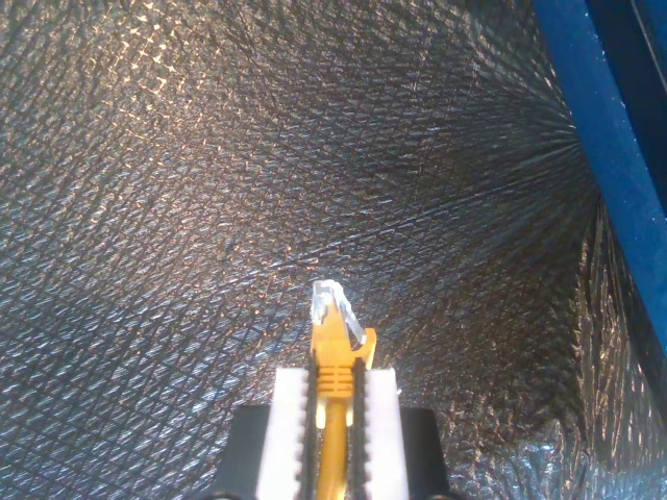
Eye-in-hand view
Query: How far from the camera would you say the point at (612, 289) is in metres? Leave out the unit.
Result: 0.41
Query: How far away does the point at (283, 138) sit from the point where this was shot in metres? Leave out the unit.
Result: 0.38
Query: how far away is the point at (649, 184) from the camera in this shot
I need it in metres. Leave out the unit.
Result: 0.49
